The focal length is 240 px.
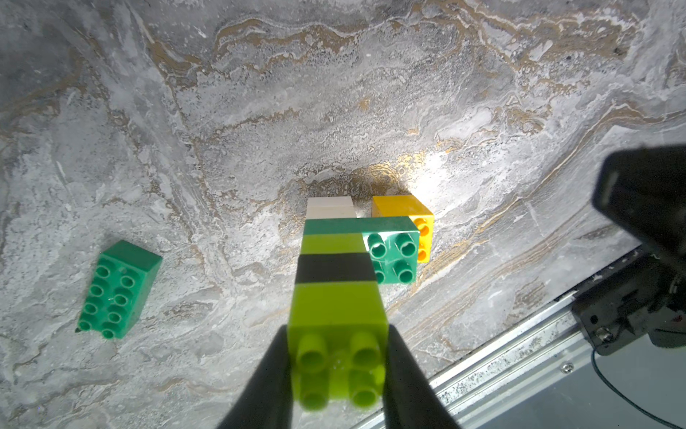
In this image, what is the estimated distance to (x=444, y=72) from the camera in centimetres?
14.6

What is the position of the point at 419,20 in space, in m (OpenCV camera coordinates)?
(0.044, -0.104, 0.135)

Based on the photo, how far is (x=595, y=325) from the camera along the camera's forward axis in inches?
8.94

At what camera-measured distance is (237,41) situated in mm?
133

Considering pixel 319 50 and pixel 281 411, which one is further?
pixel 319 50

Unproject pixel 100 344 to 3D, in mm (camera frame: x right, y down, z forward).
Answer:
(-204, 102, 208)

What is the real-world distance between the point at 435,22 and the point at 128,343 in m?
0.319

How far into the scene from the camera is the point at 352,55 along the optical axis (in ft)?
0.457

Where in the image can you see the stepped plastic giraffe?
(336, 269)

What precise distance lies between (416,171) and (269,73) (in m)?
0.110

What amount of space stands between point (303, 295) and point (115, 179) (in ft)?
0.534

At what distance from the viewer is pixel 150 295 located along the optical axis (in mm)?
194

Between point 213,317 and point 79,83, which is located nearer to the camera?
point 79,83

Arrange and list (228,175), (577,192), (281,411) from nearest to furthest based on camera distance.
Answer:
(281,411) < (228,175) < (577,192)

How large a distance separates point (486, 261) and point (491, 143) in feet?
0.295

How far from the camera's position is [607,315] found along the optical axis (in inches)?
8.72

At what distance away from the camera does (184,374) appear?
0.227 meters

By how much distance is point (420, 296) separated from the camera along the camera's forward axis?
0.692ft
